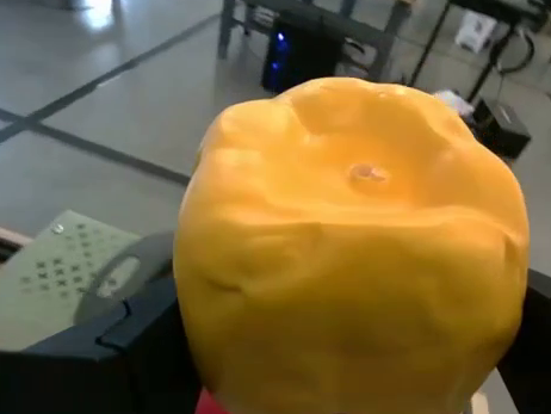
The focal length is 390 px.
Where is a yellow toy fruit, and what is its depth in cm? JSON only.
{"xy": [351, 238], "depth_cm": 6.6}
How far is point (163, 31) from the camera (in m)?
2.947
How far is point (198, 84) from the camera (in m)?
2.554
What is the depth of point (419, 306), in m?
0.064
